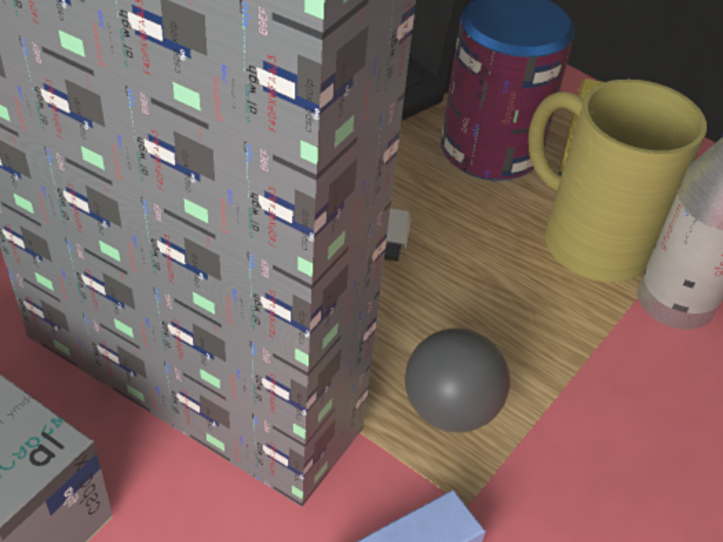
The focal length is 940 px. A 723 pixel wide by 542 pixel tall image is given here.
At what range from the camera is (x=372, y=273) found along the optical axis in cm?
41.7

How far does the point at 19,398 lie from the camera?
43.5 cm

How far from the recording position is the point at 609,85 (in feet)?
1.90

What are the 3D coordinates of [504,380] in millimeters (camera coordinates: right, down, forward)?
(75, 58, 496)

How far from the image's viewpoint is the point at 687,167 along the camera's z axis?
0.56 meters

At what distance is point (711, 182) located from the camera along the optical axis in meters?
0.52

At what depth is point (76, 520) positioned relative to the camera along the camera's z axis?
1.451 feet

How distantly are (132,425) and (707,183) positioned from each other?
1.117 feet

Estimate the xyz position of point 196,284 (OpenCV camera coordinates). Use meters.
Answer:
(-0.072, 0.006, 0.407)

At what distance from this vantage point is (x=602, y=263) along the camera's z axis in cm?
60.0

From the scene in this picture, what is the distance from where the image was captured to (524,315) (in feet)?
1.92

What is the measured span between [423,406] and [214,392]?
4.39 inches

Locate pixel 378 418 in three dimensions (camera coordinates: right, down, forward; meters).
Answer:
(0.009, 0.083, 0.525)

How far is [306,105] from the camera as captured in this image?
303 mm
